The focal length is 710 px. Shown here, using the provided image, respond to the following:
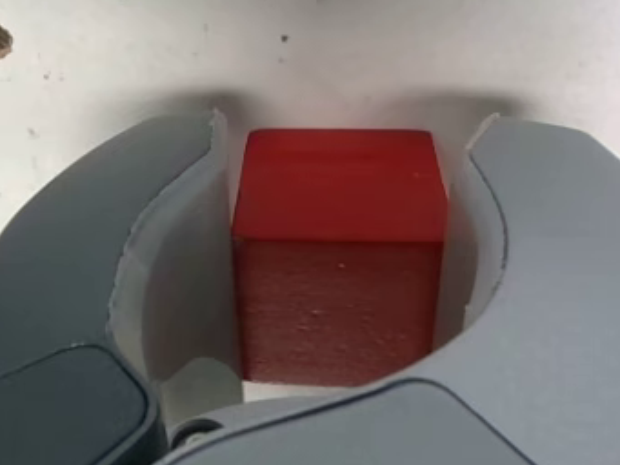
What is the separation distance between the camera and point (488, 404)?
6.5cm

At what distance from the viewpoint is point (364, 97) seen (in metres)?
0.15

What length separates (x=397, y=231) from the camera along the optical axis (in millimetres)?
126

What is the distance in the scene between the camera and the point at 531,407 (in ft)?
0.21

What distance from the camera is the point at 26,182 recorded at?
0.558 ft

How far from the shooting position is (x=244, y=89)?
0.15m

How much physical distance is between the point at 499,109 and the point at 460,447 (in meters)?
0.11

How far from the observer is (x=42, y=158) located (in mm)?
166

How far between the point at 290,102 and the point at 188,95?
0.02m

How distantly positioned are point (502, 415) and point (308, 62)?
0.329ft

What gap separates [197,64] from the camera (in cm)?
14.9

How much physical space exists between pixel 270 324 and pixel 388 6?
0.07 metres

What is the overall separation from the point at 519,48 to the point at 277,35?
0.159 ft

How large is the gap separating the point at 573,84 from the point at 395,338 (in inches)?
2.53

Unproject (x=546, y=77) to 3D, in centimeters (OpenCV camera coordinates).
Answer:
(4.8, -3.2, 14.9)

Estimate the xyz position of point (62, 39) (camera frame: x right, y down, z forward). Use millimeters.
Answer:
(-53, -42, 146)

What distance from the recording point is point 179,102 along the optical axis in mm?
155

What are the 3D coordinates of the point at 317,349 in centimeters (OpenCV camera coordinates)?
(0.1, 2.2, 13.8)
